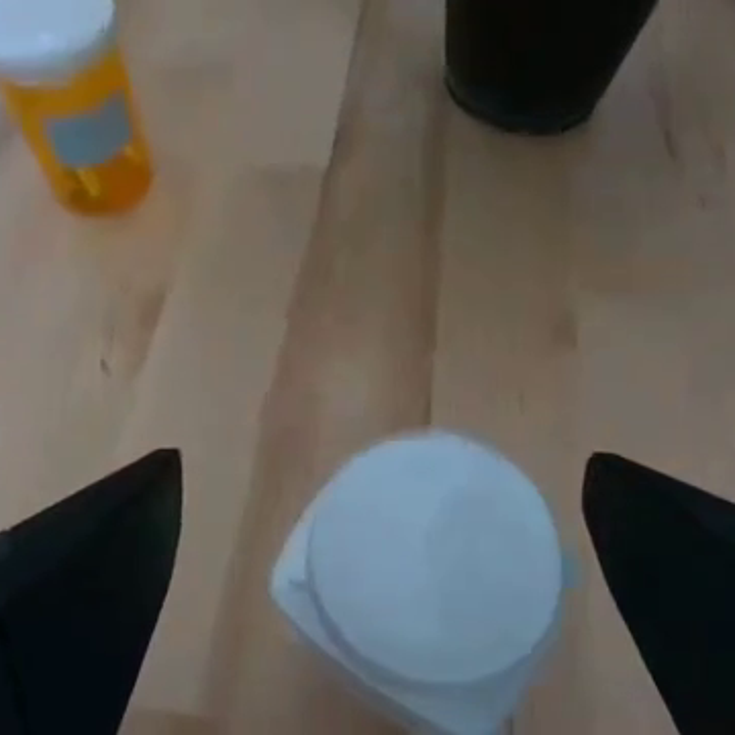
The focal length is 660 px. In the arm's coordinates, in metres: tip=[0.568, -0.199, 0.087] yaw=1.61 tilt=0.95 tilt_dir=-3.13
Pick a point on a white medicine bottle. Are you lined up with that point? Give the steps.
White medicine bottle: pixel (433, 562)
Going straight down, the gripper lands at: (398, 488)
Error right in the image ≈ 0.004 m
Error up in the image ≈ -0.013 m
Image right, in the arm's axes = (cos(yaw), sin(yaw)) = (cos(1.61), sin(1.61)) = (-0.039, 0.999)
Image up, in the arm's axes = (-sin(yaw), cos(yaw)) = (-0.999, -0.039)
Move = error right · image right + error up · image up = 0.004 · (-0.039, 0.999) + (-0.013) · (-0.999, -0.039) = (0.013, 0.005) m
Goal = tip + move = (0.568, -0.199) + (0.013, 0.005) = (0.581, -0.194) m
Distance to move = √(0.013² + 0.005²) = 0.014 m
Lined up (within 0.02 m)? 0.014 < 0.02, so yes
